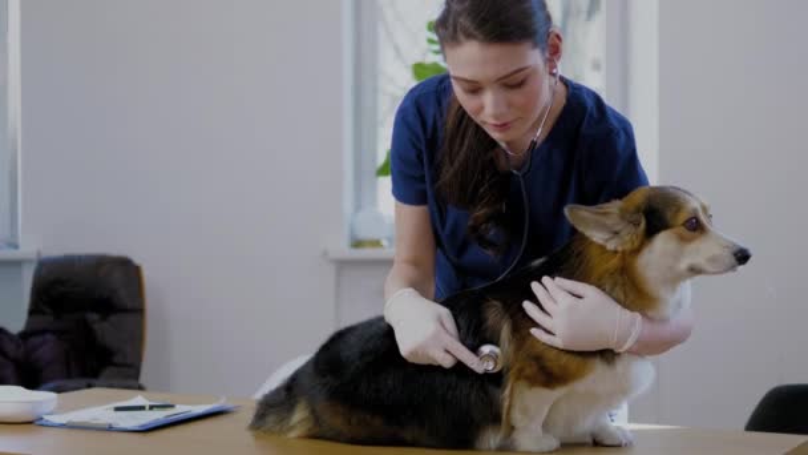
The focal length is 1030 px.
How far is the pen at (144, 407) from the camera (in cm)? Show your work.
Edges: (112, 408), (175, 406)
Actual span across the view ≈ 11.2 cm
Span in the image = sqrt((175 - 112)^2 + (408 - 406)^2) = 63 px
Depth = focal length * actual span / span in the image = 1030 * 11.2 / 63 = 183.1 cm
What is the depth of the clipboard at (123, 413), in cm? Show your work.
Edges: (48, 414), (217, 414)
Actual span across the view ≈ 28.9 cm
Span in the image = 217 - 48 = 169 px
Depth = focal length * actual span / span in the image = 1030 * 28.9 / 169 = 176.1 cm
